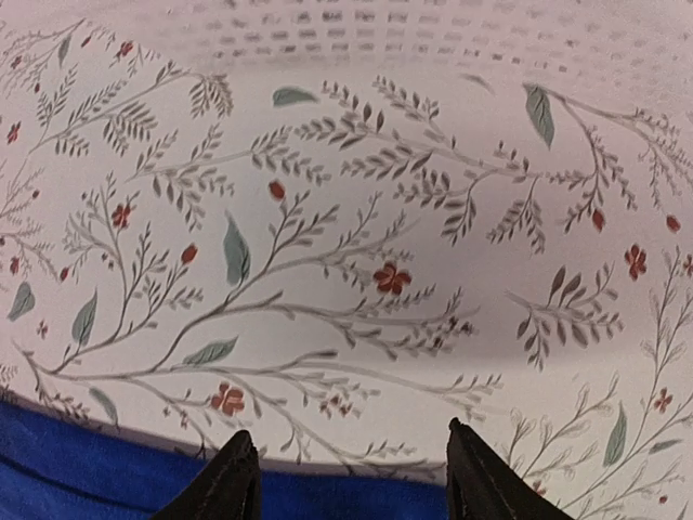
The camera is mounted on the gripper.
The camera is separated from point (323, 88) by 16.6 cm.
Point (414, 382) has a depth from the camera of 14.8 cm.
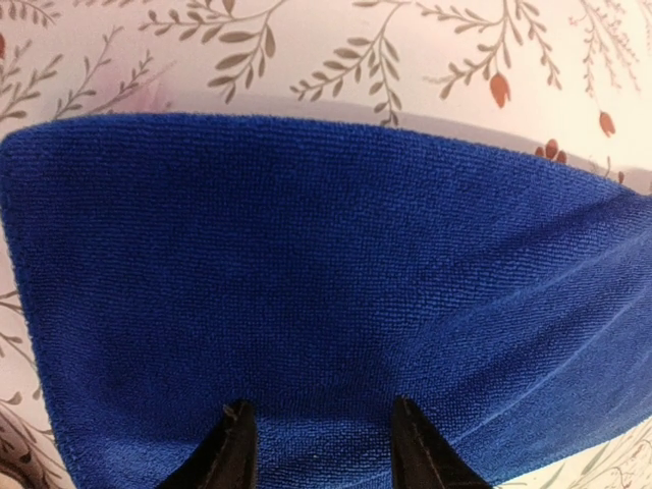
The camera is separated from point (35, 245) by 7.1 cm.
Point (93, 314) has a depth from the camera of 7.9 cm.
